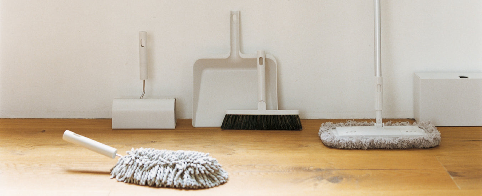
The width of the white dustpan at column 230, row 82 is 0.28 m.
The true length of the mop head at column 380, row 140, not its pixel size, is 0.31 m.
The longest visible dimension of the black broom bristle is 0.23 m.
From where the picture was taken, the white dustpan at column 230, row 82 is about 2.05 m away.
